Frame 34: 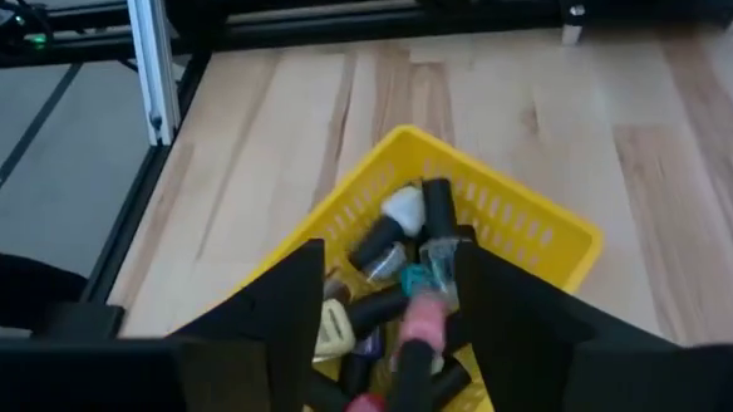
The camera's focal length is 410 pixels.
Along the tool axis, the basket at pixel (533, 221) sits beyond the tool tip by 8 centimetres.
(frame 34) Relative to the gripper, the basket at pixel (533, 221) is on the right.
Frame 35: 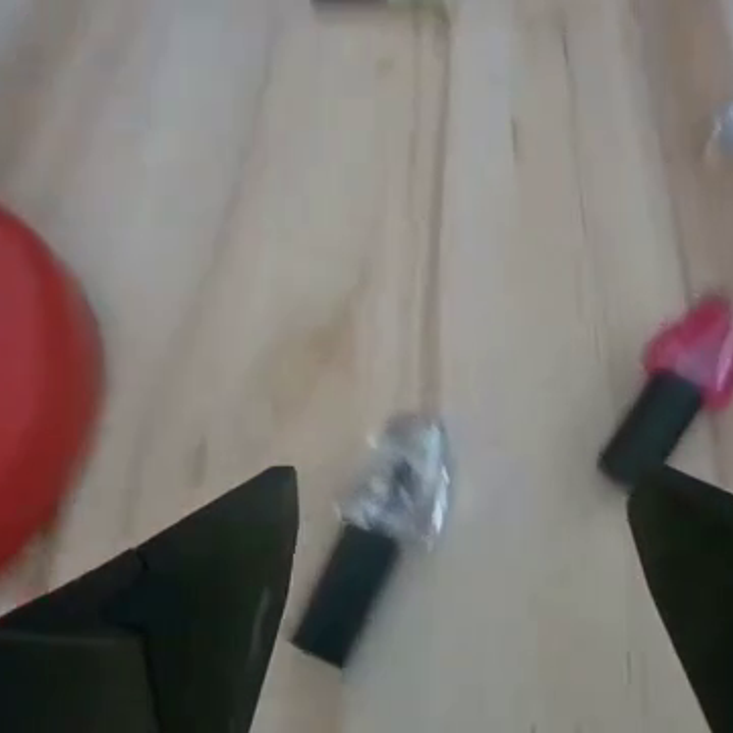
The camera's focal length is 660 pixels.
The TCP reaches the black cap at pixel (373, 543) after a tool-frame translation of 2 centimetres left, 4 centimetres down and 4 centimetres forward.
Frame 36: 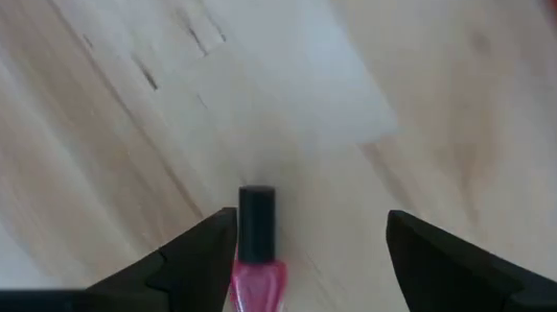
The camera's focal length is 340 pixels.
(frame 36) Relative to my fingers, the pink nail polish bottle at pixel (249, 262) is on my left.
